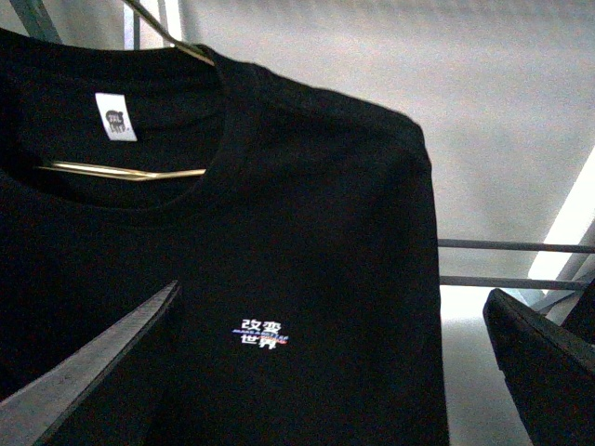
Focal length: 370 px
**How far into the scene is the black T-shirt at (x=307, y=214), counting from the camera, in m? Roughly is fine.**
0.24 m.

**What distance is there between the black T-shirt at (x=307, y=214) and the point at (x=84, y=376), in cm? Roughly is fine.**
18 cm.

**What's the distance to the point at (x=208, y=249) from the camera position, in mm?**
246 mm.

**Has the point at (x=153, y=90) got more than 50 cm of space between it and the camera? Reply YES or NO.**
NO.

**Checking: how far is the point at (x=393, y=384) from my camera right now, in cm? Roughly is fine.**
27 cm.

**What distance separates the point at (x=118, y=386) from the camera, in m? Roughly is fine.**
0.07 m.

